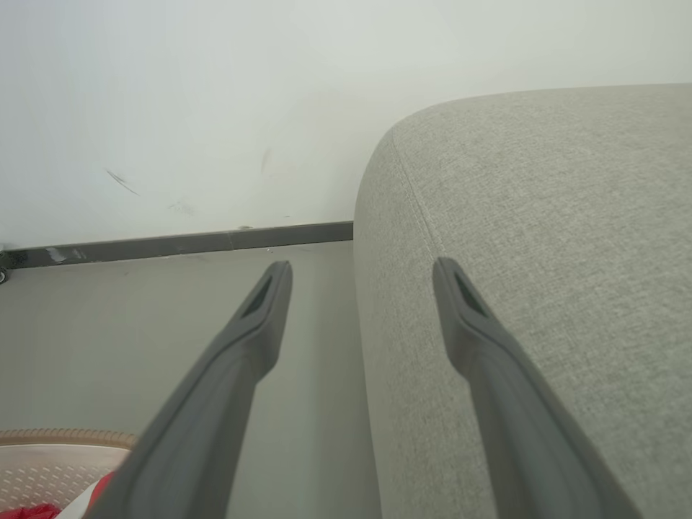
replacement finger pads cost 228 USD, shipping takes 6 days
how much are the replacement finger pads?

The replacement finger pads cost 228 USD.

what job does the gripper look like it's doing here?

Unclear, maybe tidying items into a basket

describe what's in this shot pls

Two grey gripper fingers are open in front of a grey fabric-covered piece of furniture, with a white wall, a grey floor and part of a basket holding red and white items at the lower left.

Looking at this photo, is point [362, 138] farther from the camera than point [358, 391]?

yep

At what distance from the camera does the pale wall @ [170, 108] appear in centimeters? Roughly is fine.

57 centimeters

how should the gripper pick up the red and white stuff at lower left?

Pinch gently from above, avoiding the rim

